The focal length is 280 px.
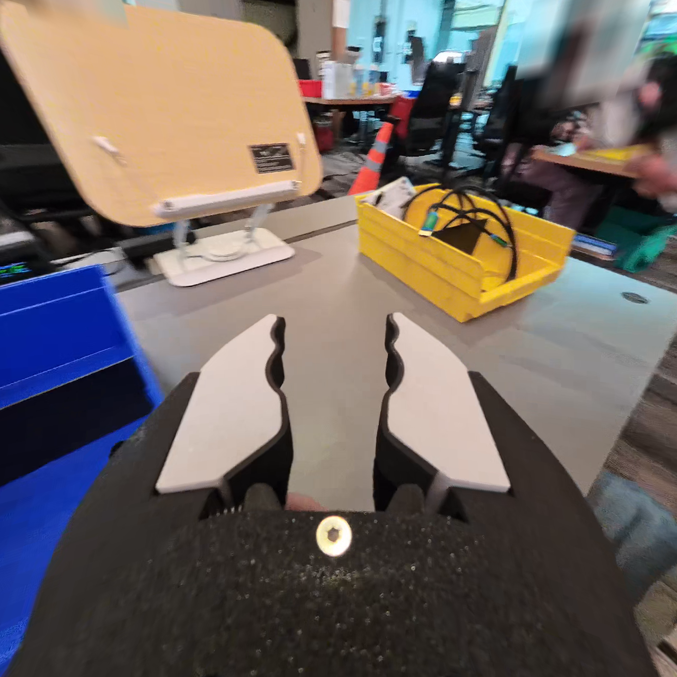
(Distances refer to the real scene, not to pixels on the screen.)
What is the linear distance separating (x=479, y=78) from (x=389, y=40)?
17.287ft

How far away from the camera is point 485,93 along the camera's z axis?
11.928 feet

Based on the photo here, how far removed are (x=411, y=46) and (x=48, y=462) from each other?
473.6cm

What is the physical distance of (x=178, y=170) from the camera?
1.241 feet

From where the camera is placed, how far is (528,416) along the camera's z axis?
304 mm

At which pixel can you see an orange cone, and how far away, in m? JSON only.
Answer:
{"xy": [377, 157], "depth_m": 1.974}

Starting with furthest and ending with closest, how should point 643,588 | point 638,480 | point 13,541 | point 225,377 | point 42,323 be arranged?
point 638,480
point 42,323
point 643,588
point 13,541
point 225,377

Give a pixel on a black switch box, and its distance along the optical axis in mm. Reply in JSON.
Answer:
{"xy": [458, 236], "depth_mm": 502}

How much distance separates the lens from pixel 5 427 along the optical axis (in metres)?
0.21

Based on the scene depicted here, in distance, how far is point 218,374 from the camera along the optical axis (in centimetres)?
9.0

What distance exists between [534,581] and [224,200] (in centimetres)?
45.6

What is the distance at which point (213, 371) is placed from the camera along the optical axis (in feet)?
0.30

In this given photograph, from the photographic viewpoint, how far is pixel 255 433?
7.1cm

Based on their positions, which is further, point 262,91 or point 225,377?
point 262,91

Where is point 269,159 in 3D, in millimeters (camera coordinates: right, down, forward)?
(-108, -281, 445)

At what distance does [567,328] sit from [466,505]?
18.78 inches

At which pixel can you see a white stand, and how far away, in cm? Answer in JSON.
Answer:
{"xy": [165, 110], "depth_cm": 36.4}

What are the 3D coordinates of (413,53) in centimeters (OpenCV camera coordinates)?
(86.9, -331.0, 329.4)

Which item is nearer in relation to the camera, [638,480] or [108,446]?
[108,446]

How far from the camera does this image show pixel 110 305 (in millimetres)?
331

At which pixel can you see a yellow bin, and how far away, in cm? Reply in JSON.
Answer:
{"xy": [439, 267], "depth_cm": 40.2}
